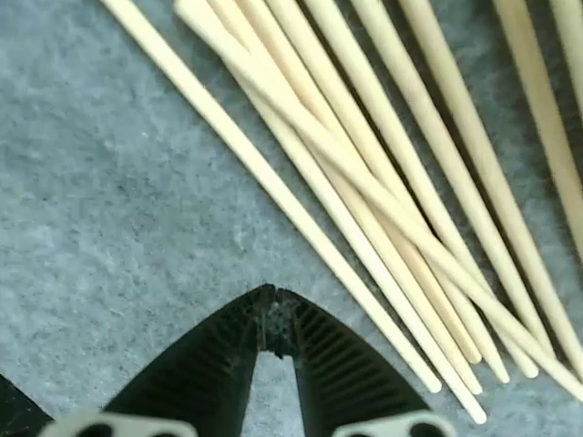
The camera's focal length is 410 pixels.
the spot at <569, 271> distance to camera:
13 cm
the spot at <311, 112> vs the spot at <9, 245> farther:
the spot at <9, 245>
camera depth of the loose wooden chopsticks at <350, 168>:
12 cm
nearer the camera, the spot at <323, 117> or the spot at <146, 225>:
the spot at <323, 117>
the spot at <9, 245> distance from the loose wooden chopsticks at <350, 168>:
12 cm
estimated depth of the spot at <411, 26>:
10 cm
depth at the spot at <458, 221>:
13 cm
